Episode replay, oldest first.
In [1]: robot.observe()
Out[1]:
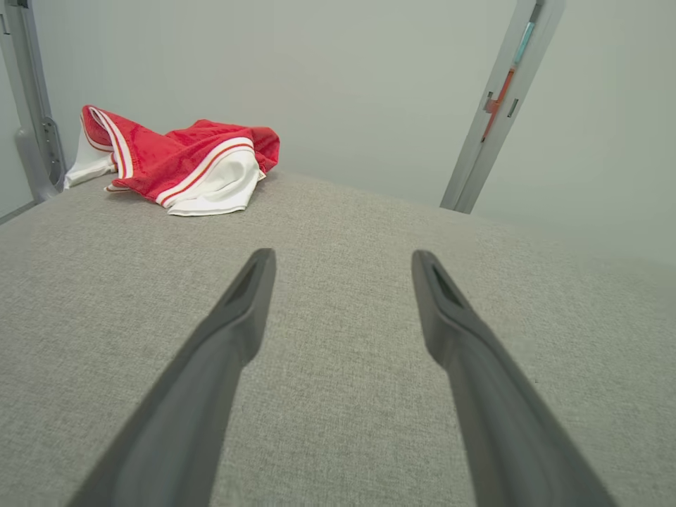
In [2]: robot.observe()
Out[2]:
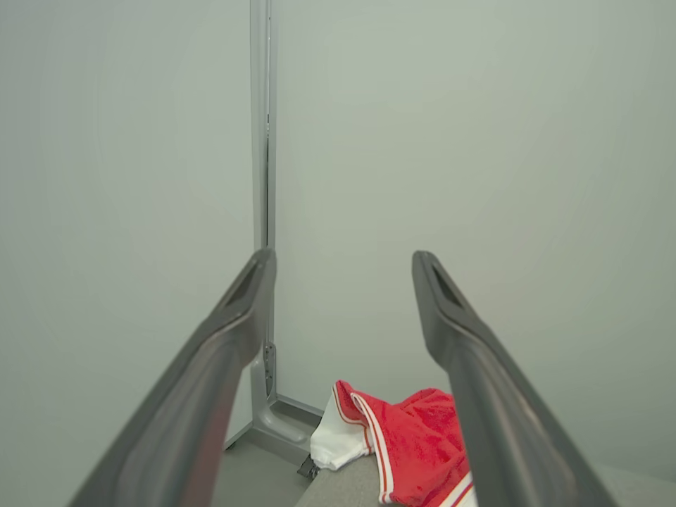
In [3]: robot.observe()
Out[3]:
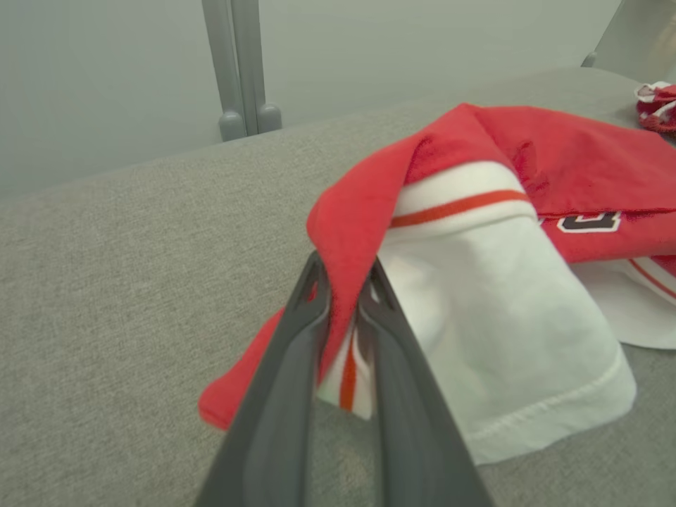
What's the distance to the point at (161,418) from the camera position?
Close to 14.4 cm.
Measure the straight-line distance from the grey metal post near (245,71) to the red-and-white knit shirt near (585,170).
Around 50.9 cm, point to point.
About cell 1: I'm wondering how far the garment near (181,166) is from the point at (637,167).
That's roughly 86.1 cm.
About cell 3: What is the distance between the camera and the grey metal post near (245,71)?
The grey metal post near (245,71) sits about 52.5 cm away.
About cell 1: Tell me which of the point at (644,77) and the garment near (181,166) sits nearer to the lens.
The garment near (181,166) is the nearer one.
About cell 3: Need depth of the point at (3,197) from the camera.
46.8 cm.
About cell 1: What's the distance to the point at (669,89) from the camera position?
That's 60.9 cm.
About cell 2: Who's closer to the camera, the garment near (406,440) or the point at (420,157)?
The garment near (406,440), it seems.
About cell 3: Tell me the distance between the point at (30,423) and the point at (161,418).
5.6 cm
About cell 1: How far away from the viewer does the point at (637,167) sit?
Roughly 69.1 cm.
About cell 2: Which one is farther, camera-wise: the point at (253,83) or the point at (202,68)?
My answer is the point at (253,83).
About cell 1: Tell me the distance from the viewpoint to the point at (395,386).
Looks like 22.6 cm.
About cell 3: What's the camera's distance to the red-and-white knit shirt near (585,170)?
The depth is 17.1 cm.
